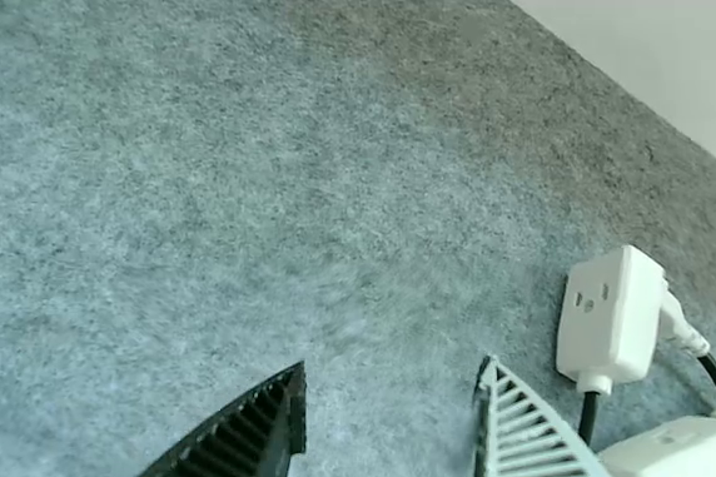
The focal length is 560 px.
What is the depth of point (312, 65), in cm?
25.0
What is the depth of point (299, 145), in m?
0.229
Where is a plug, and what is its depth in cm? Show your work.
Pixel: (617, 288)
Opposite edges: (596, 391), (625, 245)
Span in the image = √((625 − 596)² + (391 − 245)²) = 149 px
Physical span ≈ 5.8 cm
Distance from the camera = focal length × physical span / span in the image = 560 × 5.8 / 149 = 21.8 cm
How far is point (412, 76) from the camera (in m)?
0.269
